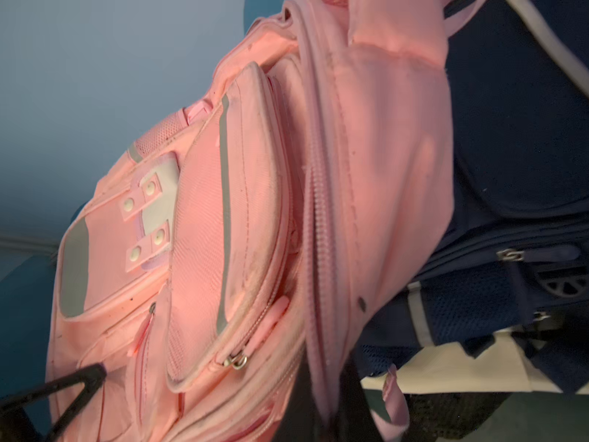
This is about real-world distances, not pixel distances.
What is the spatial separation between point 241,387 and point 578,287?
21.3cm

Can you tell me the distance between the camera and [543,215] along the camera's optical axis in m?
0.166

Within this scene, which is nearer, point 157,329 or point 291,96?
point 291,96

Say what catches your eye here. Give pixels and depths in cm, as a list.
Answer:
- navy bag [535,153]: 18.1 cm
- main zipper track [319,229]: 7.2 cm

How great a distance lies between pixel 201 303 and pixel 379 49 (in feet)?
0.459

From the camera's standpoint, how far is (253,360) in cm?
11.5

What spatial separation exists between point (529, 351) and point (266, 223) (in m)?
0.208

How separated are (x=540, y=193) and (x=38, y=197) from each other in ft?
2.962

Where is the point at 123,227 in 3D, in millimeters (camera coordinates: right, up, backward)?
(-167, -6, -258)

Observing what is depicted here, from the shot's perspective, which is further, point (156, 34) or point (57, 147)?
point (57, 147)

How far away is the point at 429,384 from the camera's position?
0.682ft

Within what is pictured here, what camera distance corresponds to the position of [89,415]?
0.241 meters

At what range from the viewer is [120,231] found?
0.259 meters

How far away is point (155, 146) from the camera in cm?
25.9

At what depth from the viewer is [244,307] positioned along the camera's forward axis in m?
0.114

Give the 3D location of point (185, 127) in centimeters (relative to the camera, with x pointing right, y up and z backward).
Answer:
(-10.0, 8.1, -23.7)

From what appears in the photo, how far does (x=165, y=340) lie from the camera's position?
18.9 centimetres

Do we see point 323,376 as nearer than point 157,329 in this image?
Yes
